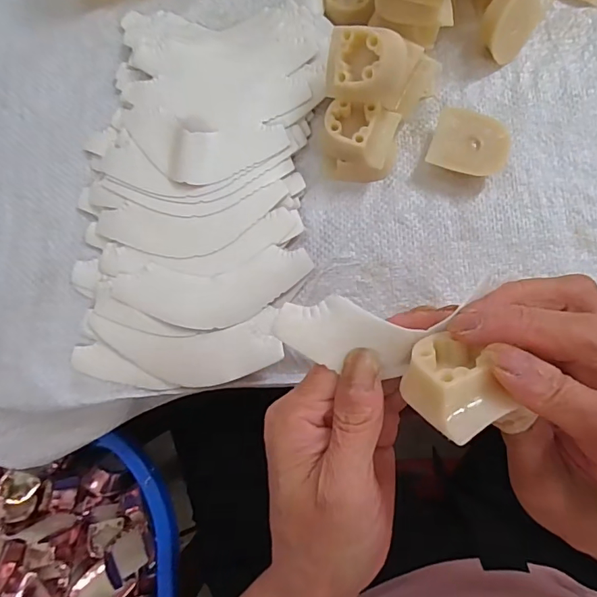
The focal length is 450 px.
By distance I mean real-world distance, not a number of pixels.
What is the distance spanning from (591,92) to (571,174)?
0.058 meters

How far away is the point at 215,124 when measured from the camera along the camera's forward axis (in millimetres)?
280

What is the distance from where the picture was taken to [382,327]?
17.5 cm

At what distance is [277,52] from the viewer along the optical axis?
28.3cm

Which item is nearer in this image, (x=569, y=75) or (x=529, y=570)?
(x=569, y=75)

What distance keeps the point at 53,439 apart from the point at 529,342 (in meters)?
0.298

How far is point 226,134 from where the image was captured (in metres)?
0.280

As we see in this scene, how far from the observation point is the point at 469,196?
271 millimetres

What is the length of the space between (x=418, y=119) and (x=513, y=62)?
0.075 m

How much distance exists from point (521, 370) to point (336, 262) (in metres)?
0.150

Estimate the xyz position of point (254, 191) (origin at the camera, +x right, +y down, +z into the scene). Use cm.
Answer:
(-2.4, -6.7, 27.8)

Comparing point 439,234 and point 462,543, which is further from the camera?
point 462,543

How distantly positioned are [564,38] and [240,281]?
10.47 inches

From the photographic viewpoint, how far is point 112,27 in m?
0.321

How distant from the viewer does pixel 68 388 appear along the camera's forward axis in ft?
0.956

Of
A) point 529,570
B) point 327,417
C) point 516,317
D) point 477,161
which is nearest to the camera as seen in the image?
point 516,317

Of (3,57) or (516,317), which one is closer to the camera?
(516,317)

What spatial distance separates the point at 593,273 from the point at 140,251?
0.906 ft

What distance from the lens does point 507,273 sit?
0.261 meters

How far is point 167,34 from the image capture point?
30.7 centimetres

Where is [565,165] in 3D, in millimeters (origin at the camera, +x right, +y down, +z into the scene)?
(171, -85, 263)

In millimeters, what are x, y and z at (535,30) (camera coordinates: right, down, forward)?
(160, -181, 274)

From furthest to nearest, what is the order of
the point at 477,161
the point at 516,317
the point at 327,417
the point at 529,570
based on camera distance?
1. the point at 529,570
2. the point at 477,161
3. the point at 327,417
4. the point at 516,317
